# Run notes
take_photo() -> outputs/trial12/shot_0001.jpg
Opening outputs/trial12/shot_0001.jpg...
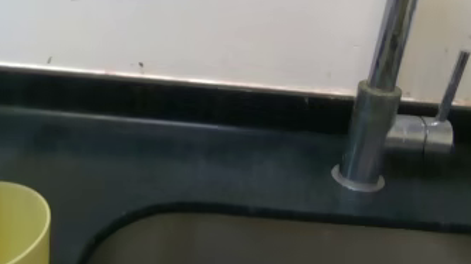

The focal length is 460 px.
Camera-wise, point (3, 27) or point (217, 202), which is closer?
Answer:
point (217, 202)
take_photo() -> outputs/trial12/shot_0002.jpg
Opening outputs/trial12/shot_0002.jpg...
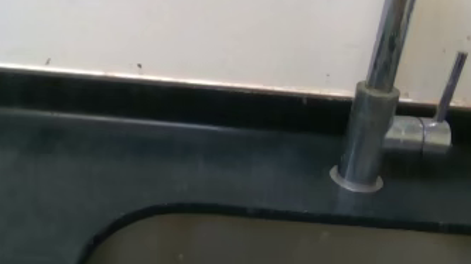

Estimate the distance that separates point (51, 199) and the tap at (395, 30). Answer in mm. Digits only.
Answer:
313
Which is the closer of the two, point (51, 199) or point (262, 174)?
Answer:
point (51, 199)
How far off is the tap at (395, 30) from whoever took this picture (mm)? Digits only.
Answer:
382
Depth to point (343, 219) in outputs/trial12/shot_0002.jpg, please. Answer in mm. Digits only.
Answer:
390
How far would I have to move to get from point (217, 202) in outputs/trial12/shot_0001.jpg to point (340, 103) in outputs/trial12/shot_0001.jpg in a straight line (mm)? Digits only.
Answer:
186
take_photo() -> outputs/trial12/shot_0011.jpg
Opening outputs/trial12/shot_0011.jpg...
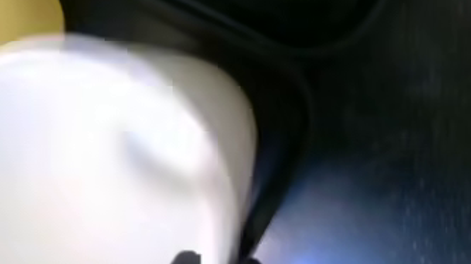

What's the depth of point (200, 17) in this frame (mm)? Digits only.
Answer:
166
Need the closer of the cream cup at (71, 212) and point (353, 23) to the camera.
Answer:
cream cup at (71, 212)
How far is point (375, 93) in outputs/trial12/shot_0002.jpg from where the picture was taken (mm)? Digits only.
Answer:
397
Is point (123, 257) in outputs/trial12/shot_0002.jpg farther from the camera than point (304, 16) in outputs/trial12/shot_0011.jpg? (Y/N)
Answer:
Y
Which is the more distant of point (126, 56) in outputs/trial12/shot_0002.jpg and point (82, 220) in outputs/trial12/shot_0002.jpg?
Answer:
point (126, 56) in outputs/trial12/shot_0002.jpg
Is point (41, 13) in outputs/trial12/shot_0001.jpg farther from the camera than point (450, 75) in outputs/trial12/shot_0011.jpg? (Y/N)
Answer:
Y
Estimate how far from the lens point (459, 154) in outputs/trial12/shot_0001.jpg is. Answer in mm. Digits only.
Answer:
504
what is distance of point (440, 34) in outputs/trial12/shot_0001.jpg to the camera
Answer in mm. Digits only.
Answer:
481
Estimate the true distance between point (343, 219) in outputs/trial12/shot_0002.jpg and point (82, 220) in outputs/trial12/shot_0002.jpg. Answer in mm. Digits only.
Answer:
210
